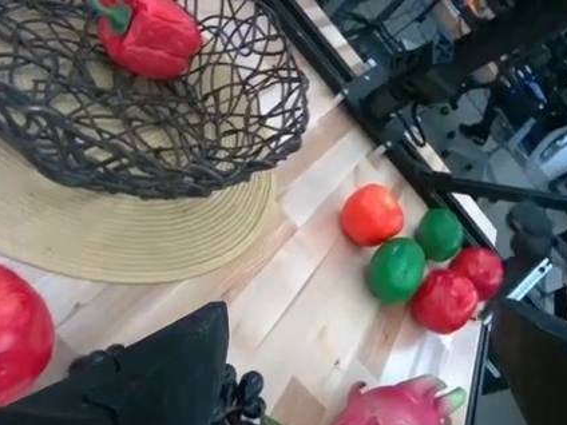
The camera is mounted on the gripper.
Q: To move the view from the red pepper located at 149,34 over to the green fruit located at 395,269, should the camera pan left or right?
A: Right.
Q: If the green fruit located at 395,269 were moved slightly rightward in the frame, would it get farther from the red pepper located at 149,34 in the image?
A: Yes.
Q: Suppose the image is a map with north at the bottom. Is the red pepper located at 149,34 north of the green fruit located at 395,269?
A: No.
